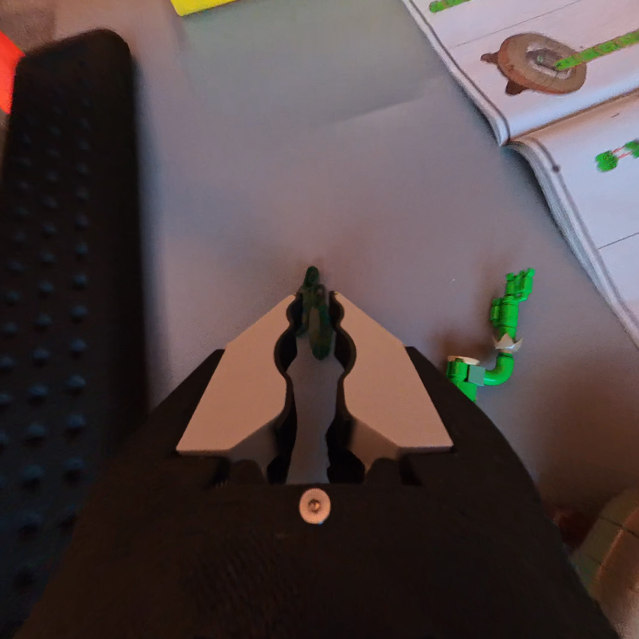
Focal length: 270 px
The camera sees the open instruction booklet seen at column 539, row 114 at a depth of 19cm.
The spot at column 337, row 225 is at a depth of 19cm.
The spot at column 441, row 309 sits 17cm from the camera.
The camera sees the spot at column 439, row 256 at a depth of 18cm.
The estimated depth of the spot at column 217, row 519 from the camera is 5cm.
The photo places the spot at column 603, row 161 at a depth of 17cm.
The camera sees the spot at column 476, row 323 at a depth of 16cm.
